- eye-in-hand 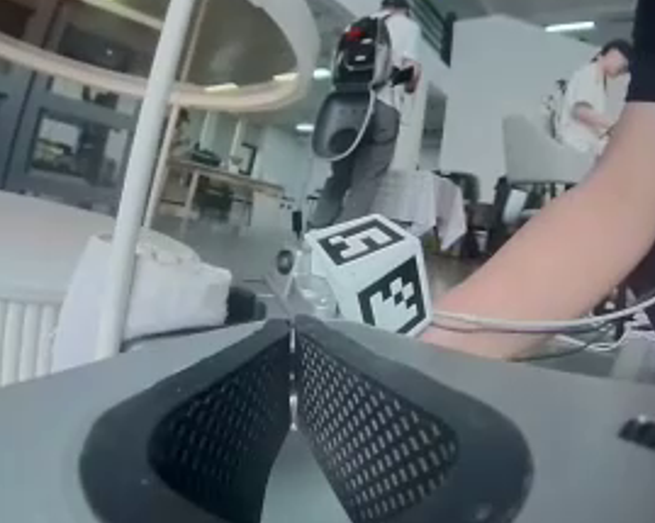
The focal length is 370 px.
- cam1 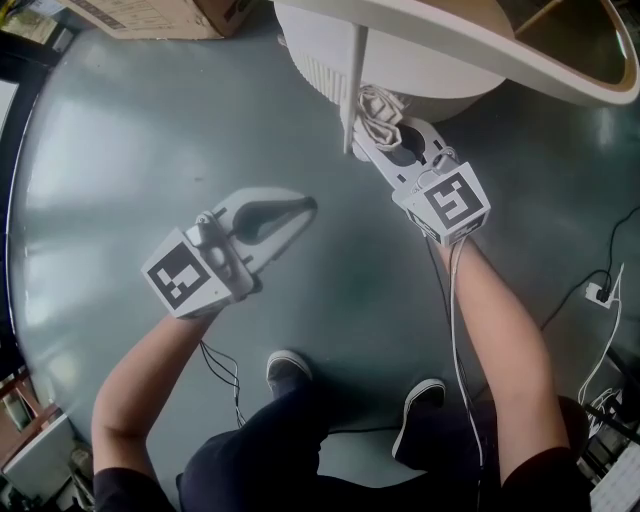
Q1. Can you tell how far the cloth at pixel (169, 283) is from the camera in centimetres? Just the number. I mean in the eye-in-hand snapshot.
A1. 20.0

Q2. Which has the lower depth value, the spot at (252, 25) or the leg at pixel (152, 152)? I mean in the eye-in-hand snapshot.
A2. leg at pixel (152, 152)

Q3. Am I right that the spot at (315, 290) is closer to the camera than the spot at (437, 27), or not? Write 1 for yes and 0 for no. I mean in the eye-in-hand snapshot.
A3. 1

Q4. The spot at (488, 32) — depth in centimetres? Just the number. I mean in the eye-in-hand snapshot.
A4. 479.5

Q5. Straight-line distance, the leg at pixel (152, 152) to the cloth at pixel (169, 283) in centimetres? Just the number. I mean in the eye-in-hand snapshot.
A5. 7.5

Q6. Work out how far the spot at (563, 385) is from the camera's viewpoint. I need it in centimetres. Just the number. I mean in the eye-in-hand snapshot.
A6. 7.8

